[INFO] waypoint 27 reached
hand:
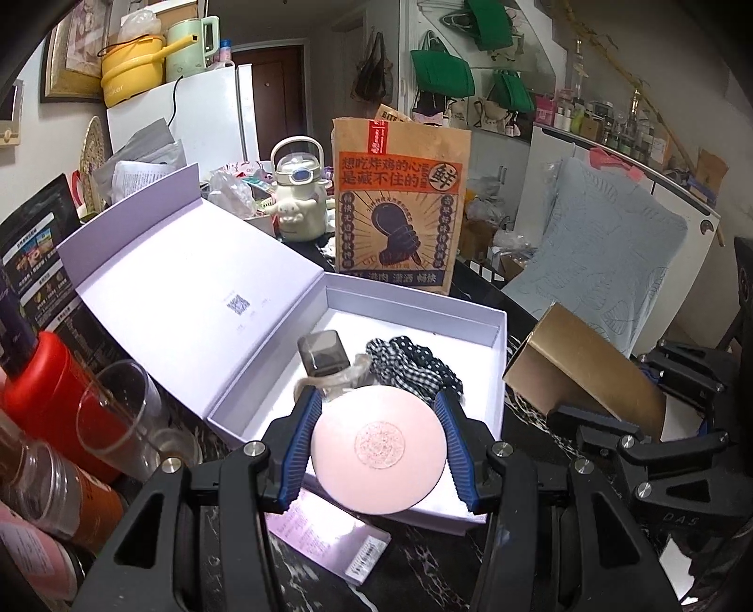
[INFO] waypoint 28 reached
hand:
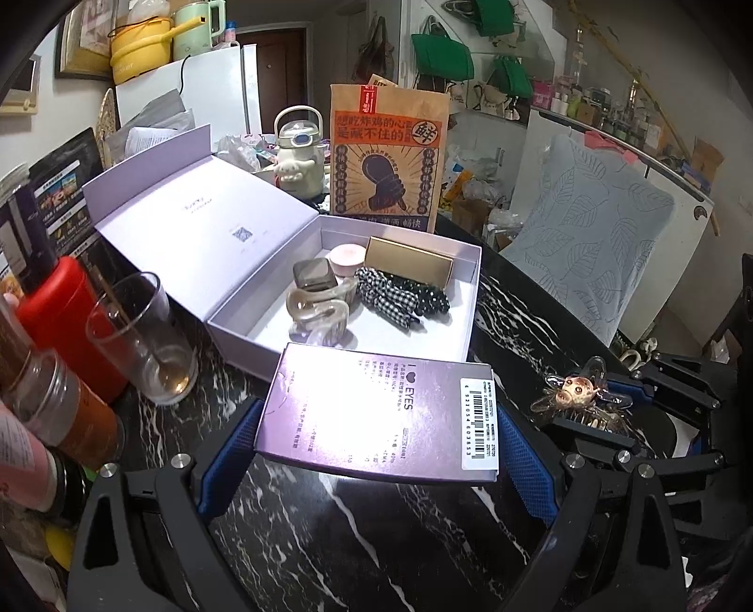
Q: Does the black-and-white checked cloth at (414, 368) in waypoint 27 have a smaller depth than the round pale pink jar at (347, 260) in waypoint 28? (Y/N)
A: Y.
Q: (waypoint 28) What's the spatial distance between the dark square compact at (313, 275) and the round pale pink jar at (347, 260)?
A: Approx. 6.1cm.
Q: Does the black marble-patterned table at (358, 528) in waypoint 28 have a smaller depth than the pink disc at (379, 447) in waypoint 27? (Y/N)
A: N.
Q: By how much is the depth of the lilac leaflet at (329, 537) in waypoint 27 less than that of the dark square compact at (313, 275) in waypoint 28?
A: 14.0cm.
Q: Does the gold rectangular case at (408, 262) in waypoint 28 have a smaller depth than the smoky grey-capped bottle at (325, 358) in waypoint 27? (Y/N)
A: N.
